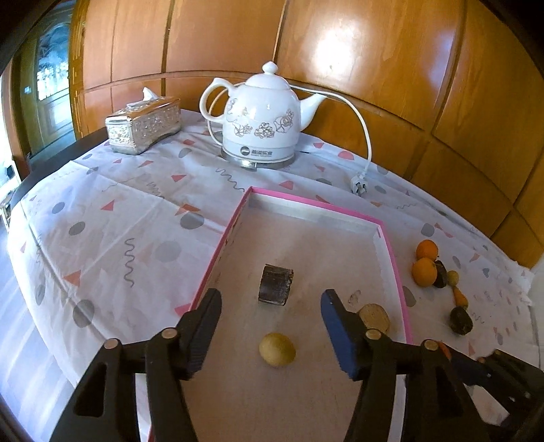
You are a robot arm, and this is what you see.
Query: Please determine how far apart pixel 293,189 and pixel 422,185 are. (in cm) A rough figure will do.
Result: 36 centimetres
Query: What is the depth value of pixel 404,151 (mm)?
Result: 383 millimetres
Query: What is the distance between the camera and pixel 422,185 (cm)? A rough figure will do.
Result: 41 centimetres
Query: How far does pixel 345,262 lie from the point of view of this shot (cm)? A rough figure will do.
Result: 23 centimetres
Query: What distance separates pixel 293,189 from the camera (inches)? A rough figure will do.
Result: 12 inches
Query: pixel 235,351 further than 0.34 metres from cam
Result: no
